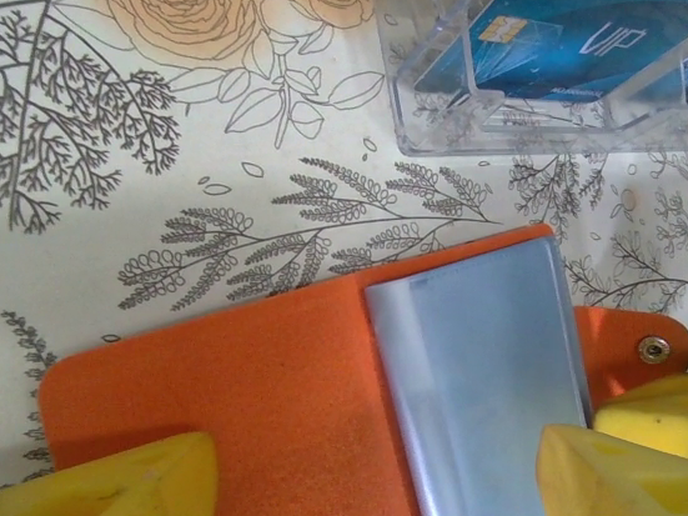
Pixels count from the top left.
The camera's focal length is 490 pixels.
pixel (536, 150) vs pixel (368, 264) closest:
Pixel (368, 264)
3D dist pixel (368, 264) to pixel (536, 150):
3.1 inches
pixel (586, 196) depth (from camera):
7.0 inches
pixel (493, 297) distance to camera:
5.2 inches
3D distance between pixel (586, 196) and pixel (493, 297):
2.9 inches
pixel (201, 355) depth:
4.1 inches
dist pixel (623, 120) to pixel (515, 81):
2.9 inches
